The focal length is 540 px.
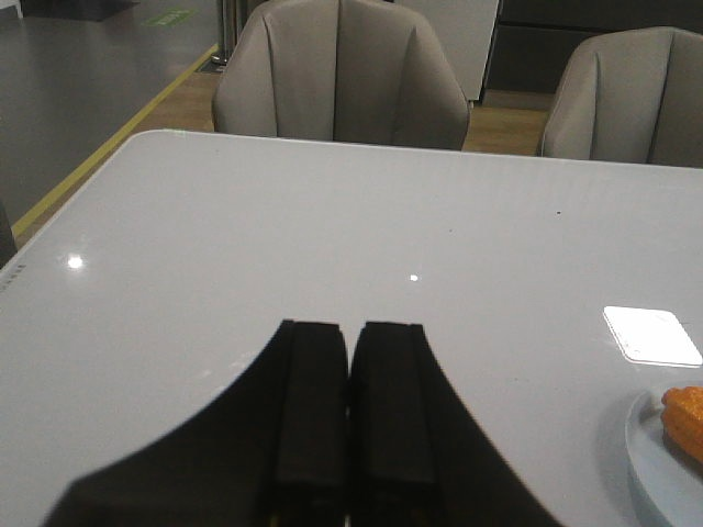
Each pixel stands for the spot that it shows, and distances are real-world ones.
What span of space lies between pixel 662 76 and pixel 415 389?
1.128 meters

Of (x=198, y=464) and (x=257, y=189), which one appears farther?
(x=257, y=189)

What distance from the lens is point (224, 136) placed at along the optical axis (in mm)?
851

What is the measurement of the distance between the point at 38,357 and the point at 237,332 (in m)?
0.160

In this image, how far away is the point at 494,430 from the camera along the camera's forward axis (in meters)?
0.413

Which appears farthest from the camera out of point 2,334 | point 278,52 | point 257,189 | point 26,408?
point 278,52

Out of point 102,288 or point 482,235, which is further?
point 482,235

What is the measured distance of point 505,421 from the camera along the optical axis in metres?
0.421

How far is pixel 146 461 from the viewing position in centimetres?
7.0

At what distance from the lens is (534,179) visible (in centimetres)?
78.9

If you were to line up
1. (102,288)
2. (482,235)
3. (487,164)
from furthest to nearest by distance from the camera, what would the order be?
(487,164) > (482,235) > (102,288)

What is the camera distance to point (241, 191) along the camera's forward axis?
70.7 cm

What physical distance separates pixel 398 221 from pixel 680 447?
370mm

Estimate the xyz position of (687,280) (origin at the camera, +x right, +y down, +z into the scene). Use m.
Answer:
(0.369, 0.045, 0.600)

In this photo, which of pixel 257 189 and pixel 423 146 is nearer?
pixel 257 189

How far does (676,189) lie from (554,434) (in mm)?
543

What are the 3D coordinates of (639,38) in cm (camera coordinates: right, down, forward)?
(52.8, -36.8, 99.7)

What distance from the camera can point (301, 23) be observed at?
105.1cm

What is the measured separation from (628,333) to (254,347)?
35.3cm

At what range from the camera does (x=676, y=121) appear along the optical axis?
1018mm

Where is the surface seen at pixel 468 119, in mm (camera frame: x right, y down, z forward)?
(219, -227, 1021)

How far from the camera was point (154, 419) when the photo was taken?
1.320ft
